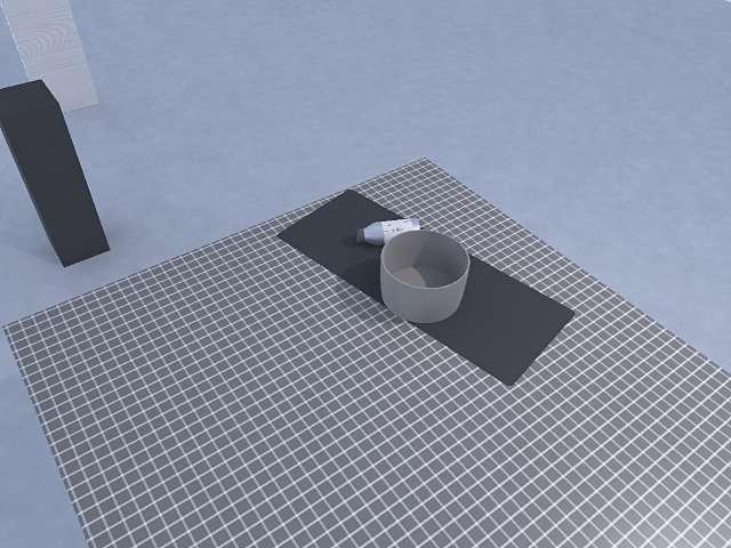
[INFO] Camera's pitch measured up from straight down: 47 deg
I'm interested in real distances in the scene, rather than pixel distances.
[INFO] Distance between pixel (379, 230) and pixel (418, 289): 24 cm
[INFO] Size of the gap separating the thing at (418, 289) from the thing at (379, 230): 6 cm
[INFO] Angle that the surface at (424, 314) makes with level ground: 85 deg
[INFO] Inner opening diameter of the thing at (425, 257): 16 cm
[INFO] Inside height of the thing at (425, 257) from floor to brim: 9 cm
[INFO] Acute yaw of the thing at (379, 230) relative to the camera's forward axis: 78 deg
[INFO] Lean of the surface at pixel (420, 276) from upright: 90 deg
